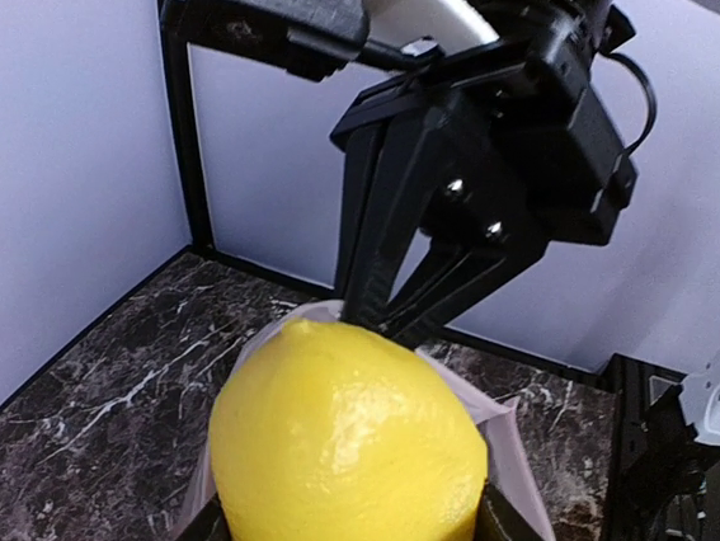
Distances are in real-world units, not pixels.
(1) Could you work out the distance between pixel (415, 56) and pixel (422, 133)?
Solution: 3.7 cm.
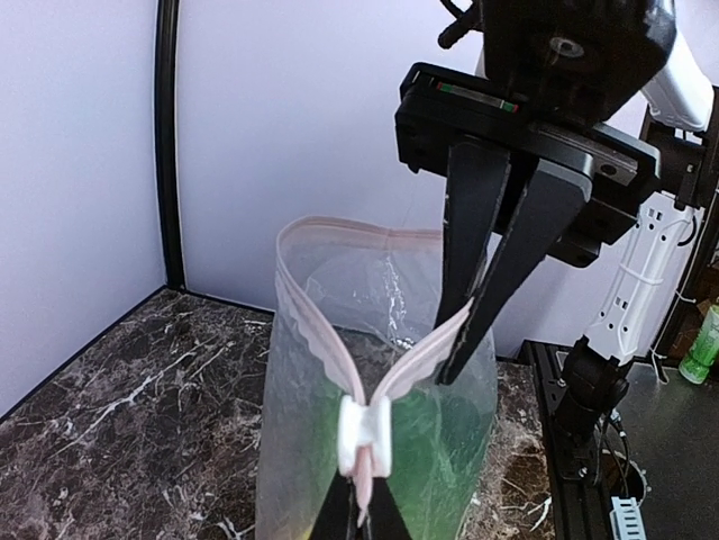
(2) Could you work out the distance between pixel (36, 439) and pixel (206, 470)?
Solution: 24.3 cm.
